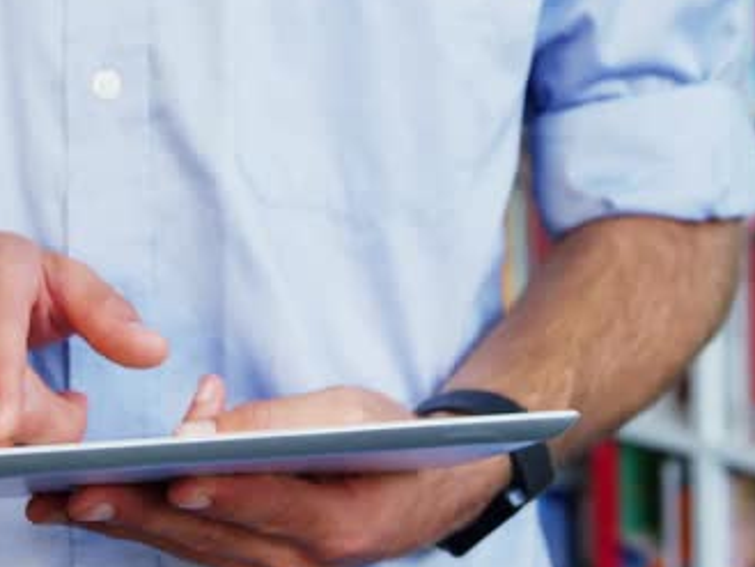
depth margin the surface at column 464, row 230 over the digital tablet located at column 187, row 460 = 188 millimeters.
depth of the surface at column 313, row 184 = 1174 millimeters.
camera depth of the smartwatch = 1158 millimeters.
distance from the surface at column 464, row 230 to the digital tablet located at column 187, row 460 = 227 millimeters.
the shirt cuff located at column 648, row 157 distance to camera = 1215 millimeters.
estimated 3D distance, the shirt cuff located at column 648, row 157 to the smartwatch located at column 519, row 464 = 138 millimeters.
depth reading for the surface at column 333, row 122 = 1176 millimeters.
